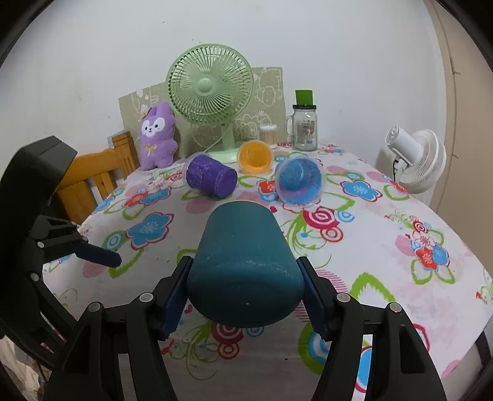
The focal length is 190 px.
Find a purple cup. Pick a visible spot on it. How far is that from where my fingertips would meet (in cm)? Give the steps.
Where the fingertips would meet: at (246, 263), depth: about 12.9 cm
Purple cup: at (206, 174), depth: about 31.3 cm
Forward = object depth - fingertip depth = 31.3 - 12.9 = 18.4 cm
Right of the fingertips: about -6.7 cm
Down from the fingertips: about -9.8 cm
Straight-line distance = sqrt(forward^2 + right^2 + down^2) = sqrt(18.4^2 + (-6.7)^2 + (-9.8)^2) = 21.9 cm
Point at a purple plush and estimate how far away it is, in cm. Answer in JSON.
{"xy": [158, 145], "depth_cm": 52.6}
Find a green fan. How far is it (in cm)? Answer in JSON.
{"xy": [209, 82], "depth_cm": 35.2}
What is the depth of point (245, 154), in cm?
40.2
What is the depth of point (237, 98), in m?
0.391
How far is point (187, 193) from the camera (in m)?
0.369
